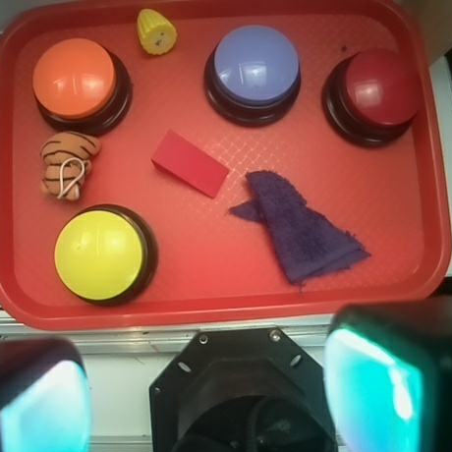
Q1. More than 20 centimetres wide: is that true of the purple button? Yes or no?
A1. No

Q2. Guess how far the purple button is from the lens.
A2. Looks like 27.1 centimetres.

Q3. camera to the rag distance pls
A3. Its depth is about 28.9 centimetres.

